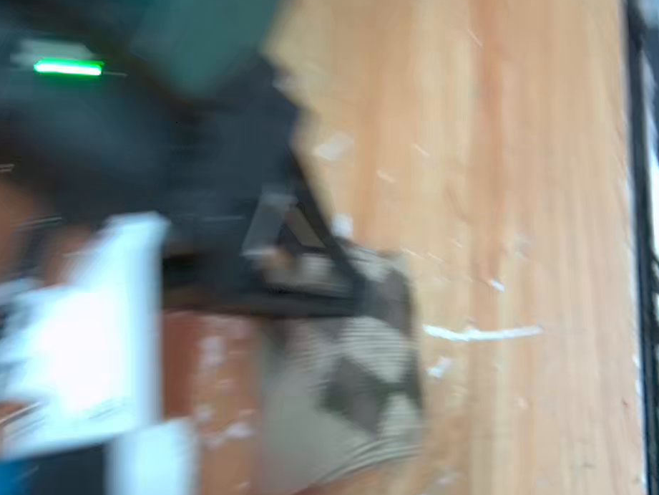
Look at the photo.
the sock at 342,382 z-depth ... 21.8 cm
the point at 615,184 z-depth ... 21.2 cm
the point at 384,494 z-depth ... 21.0 cm
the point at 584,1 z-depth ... 24.2 cm
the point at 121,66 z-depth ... 14.8 cm
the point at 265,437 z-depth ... 23.3 cm
